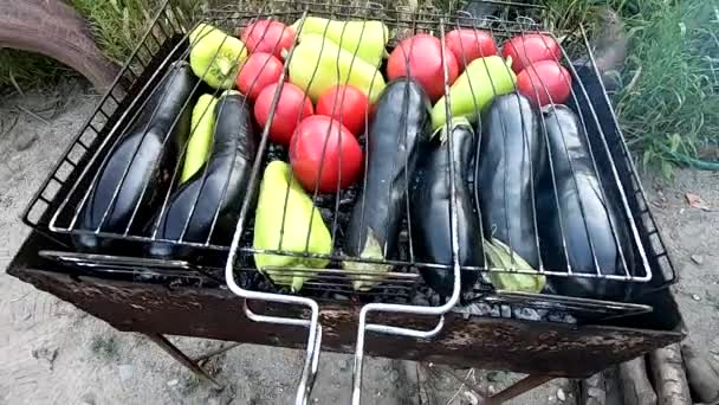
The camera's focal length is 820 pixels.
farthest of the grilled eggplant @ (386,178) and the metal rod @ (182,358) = The metal rod
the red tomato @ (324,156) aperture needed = 0.072 m
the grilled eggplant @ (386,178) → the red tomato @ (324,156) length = 0.059 m
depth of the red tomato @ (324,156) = 0.744 m
